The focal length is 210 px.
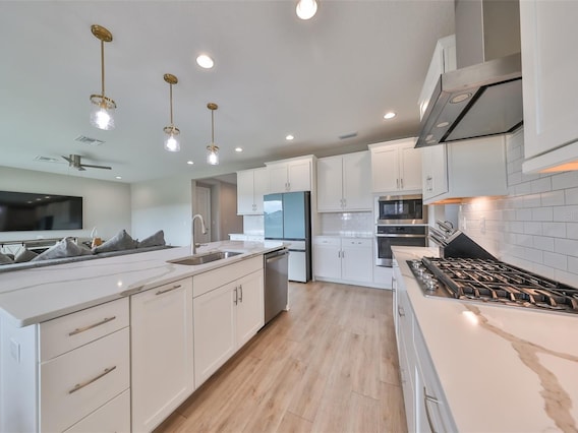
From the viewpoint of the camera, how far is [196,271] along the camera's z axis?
4.36 feet

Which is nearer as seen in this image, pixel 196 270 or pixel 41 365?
pixel 41 365

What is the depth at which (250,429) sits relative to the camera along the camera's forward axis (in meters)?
1.21

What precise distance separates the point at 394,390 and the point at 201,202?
6.47 meters

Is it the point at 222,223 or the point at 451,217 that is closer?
the point at 451,217

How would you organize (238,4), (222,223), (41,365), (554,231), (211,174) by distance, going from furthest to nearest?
(222,223) → (211,174) → (238,4) → (554,231) → (41,365)

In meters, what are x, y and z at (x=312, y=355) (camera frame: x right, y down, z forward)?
(0.19, 1.22, 1.87)

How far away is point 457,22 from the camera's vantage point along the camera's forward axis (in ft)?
4.54

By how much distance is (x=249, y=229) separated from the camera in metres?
5.09

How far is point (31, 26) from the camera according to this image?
4.43 ft

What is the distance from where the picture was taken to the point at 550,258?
1.10 metres

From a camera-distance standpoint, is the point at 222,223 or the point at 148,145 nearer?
the point at 148,145

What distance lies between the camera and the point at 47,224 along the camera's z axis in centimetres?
519

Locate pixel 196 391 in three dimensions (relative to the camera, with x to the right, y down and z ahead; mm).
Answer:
(-661, 1239, 1457)

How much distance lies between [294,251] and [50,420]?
10.9ft

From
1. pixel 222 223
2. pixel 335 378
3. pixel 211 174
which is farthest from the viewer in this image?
pixel 222 223

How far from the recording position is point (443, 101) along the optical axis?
105 cm

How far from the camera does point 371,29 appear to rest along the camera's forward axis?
1.57 meters

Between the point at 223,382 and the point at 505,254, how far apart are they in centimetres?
212

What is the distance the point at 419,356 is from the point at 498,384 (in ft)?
0.95

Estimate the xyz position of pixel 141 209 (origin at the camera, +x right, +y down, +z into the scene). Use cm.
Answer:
(-493, -23, 673)

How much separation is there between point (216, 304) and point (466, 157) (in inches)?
80.1

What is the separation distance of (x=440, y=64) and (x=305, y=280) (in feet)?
10.8
